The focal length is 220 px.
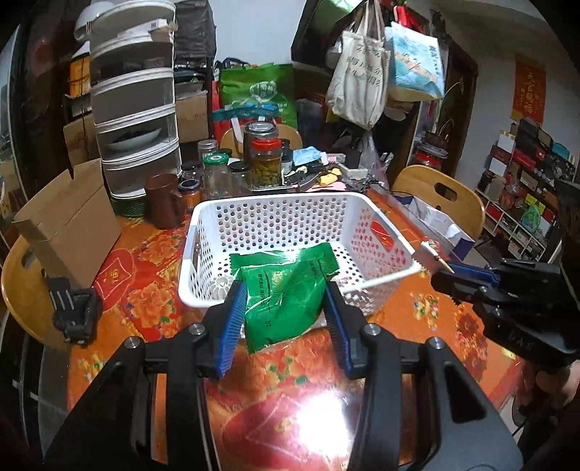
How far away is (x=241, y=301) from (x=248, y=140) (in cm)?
58.4

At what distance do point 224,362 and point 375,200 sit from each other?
0.673 meters

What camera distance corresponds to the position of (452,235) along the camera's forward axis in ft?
1.989

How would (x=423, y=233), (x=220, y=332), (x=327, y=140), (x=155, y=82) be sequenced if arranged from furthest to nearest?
(x=327, y=140) → (x=423, y=233) → (x=155, y=82) → (x=220, y=332)

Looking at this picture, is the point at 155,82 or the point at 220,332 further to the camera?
the point at 155,82

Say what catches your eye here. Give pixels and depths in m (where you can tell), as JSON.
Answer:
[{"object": "green foil packet", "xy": [286, 294], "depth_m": 0.116}, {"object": "brown mug", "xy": [163, 201], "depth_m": 0.448}, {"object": "black clamp", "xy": [74, 315]}, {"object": "white perforated basket", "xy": [286, 203], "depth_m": 0.392}, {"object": "round table", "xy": [152, 290], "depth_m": 0.346}, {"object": "cardboard box", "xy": [69, 225]}]

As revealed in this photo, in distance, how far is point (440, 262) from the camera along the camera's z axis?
0.467ft

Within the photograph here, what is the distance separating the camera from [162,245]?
441mm

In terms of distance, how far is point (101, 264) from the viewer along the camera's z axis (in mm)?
363

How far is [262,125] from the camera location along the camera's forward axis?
60.6 centimetres

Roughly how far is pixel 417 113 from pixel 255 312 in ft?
7.750

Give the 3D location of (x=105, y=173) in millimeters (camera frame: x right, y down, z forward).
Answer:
(-475, -146, 440)

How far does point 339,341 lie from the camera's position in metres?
0.079

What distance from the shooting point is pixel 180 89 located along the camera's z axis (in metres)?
0.702

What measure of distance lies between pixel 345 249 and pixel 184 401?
1.431ft

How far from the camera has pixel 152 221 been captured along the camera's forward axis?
50.3cm

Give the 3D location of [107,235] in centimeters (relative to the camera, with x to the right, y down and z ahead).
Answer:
(-40.3, 1.6, 39.1)

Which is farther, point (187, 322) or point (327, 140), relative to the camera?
point (327, 140)
